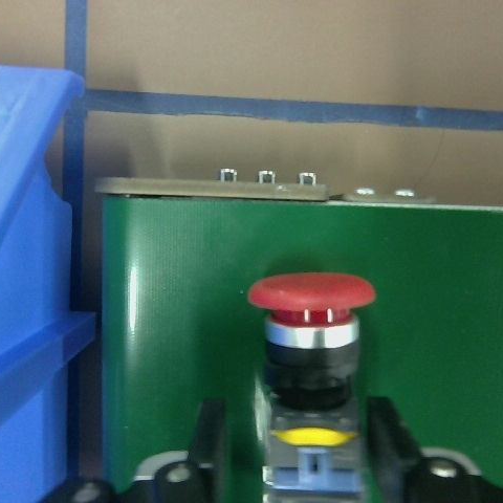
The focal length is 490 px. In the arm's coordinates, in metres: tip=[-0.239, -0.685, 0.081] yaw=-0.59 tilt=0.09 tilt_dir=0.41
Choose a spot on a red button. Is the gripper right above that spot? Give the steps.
Red button: at (312, 293)
Spot straight below the gripper: (294, 427)
Error right in the picture ≈ 0.005 m
Error up in the picture ≈ 0.046 m
Picture right, in the arm's axes = (cos(yaw), sin(yaw)) = (cos(-0.59), sin(-0.59)) = (0.831, -0.556)
Picture up, in the arm's axes = (-sin(yaw), cos(yaw)) = (0.556, 0.831)
Move = error right · picture right + error up · picture up = 0.005 · (0.831, -0.556) + 0.046 · (0.556, 0.831) = (0.030, 0.035) m
Goal = tip + move = (-0.239, -0.685) + (0.030, 0.035) = (-0.209, -0.650) m
Distance to move = √(0.030² + 0.035²) = 0.046 m
Lined up (within 0.02 m)? 0.046 ≥ 0.02, so no
